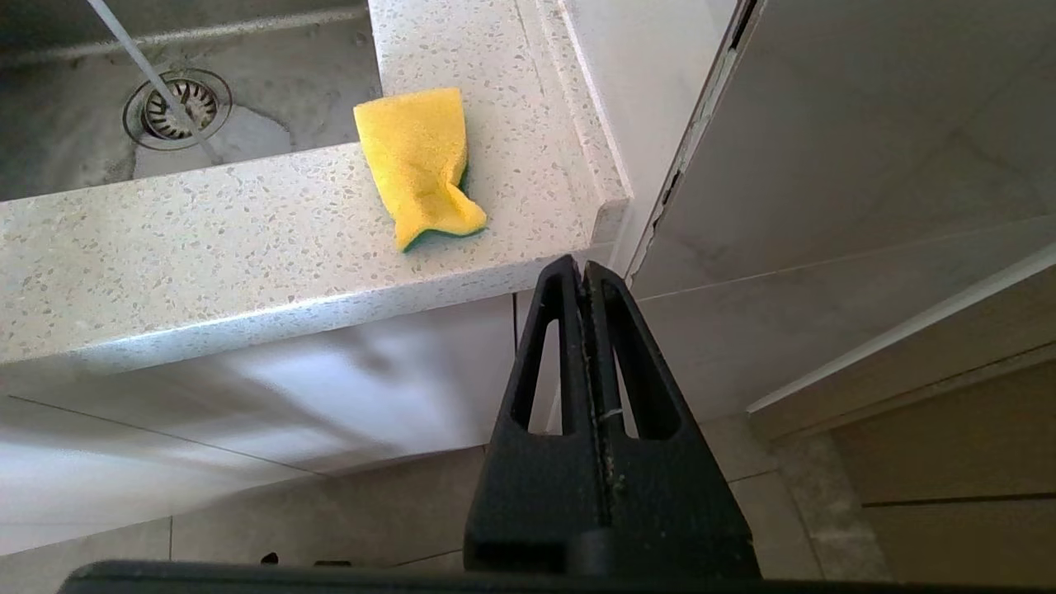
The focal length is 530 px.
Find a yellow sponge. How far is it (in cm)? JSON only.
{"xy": [412, 124], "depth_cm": 28.1}
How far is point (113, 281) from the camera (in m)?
0.260
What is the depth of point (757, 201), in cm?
25.4
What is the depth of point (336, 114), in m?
0.597
